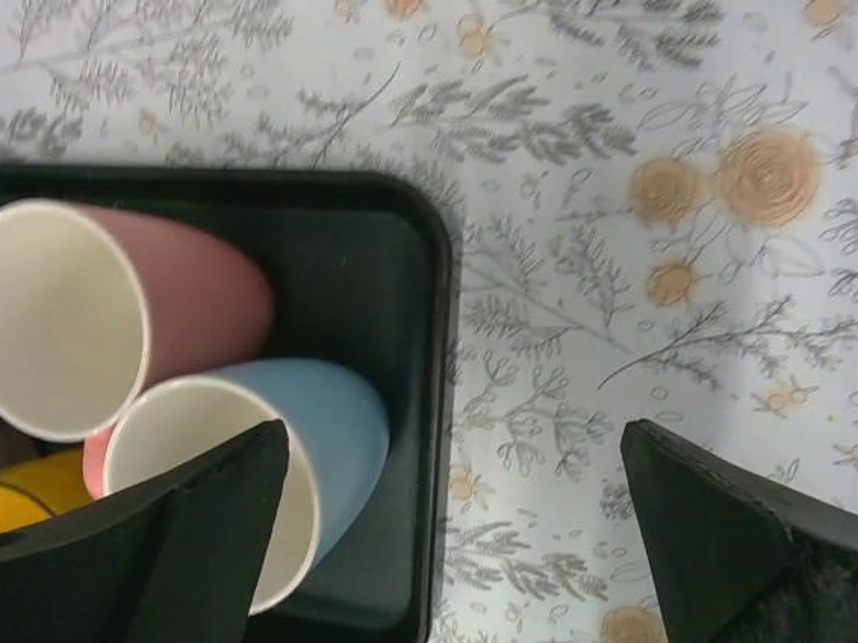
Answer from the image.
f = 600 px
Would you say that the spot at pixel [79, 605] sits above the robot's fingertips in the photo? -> No.
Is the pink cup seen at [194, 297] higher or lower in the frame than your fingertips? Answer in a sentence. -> In the frame, the pink cup seen at [194, 297] appears higher than the fingertips.
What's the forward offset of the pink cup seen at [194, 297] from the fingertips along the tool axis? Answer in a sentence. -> The pink cup seen at [194, 297] lies ahead of the gripper tips, along the gripper axis, by 7.5cm.
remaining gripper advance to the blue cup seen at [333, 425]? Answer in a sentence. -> The axial distance from the jaws to the blue cup seen at [333, 425] is 3.3cm.
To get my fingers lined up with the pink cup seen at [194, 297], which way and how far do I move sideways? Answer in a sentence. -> The arm's lateral step to align the jaws with the pink cup seen at [194, 297] is 9.7cm left.
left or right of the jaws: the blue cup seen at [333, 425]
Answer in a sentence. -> In the photo, the blue cup seen at [333, 425] is found to the left of the gripper.
